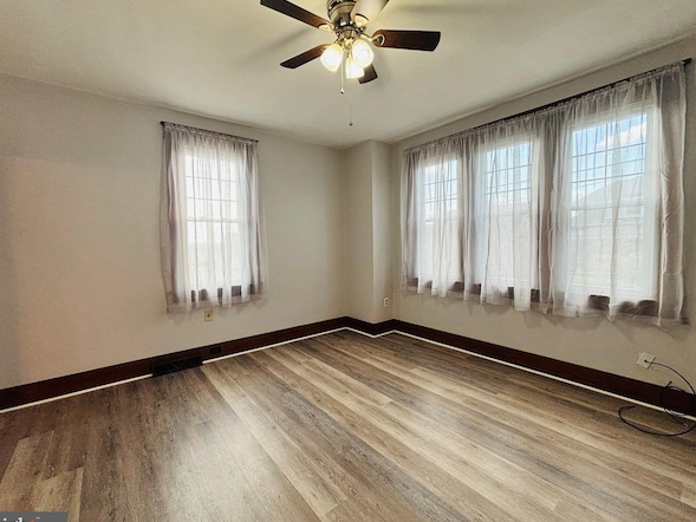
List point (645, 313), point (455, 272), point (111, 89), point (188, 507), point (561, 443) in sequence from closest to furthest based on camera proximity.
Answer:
point (188, 507)
point (561, 443)
point (645, 313)
point (111, 89)
point (455, 272)

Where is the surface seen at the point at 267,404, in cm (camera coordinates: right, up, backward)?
(-63, -113, -239)

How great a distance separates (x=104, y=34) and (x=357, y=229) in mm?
3027

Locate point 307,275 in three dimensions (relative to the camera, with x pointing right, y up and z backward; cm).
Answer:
(-53, -20, -407)

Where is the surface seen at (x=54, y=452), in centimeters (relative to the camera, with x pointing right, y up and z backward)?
(-180, -118, -189)

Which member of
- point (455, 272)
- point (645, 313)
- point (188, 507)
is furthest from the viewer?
point (455, 272)

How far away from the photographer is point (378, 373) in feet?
9.53

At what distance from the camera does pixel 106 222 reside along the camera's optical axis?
2.75 metres

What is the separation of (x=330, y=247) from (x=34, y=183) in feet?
9.68

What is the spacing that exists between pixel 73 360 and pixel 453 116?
430 cm

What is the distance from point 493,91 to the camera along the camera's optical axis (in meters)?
2.69

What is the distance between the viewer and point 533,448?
5.95 feet

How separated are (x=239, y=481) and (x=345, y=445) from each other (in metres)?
0.62

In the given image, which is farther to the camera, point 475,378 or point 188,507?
point 475,378

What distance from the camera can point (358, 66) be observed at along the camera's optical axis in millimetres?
1770

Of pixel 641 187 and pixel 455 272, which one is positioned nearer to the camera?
pixel 641 187

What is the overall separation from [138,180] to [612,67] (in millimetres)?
4148

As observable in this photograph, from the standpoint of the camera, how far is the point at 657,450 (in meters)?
1.76

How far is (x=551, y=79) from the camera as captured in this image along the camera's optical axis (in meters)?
2.48

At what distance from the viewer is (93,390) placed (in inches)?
106

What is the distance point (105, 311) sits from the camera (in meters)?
2.76

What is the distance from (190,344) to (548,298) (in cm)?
353

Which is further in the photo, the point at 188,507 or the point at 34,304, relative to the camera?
the point at 34,304
